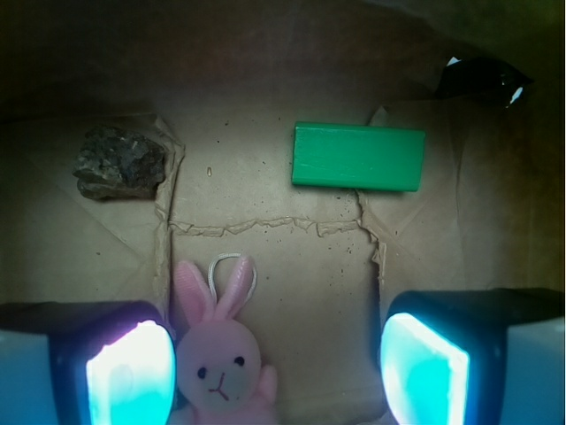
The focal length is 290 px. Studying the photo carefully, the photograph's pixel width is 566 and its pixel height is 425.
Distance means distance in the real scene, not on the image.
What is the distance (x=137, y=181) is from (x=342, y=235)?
0.105m

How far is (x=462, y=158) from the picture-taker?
161 millimetres

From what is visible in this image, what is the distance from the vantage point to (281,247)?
0.152 meters

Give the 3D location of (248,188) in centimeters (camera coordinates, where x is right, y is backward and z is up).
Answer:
(-1.0, -15.2, 1.5)

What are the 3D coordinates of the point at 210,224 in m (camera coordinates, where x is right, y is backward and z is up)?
(-0.030, -0.149, -0.004)

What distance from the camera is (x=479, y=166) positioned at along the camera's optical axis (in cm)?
15.6

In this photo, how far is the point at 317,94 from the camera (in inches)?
6.09

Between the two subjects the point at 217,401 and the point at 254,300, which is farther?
the point at 254,300

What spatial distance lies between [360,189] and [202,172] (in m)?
0.083

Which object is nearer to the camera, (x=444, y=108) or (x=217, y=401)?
(x=217, y=401)

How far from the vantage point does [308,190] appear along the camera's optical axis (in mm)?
155

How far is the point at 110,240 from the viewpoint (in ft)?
0.471

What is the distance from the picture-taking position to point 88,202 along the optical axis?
0.472 ft

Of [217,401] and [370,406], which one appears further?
[370,406]

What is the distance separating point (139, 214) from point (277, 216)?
0.230ft

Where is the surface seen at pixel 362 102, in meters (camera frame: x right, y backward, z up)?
(0.051, -0.157, 0.062)

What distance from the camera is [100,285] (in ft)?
0.462

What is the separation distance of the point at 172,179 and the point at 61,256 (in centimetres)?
6.8

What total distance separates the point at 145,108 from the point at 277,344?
13.8 cm

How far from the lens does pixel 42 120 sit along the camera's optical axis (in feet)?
0.472

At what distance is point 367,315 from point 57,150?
0.183m
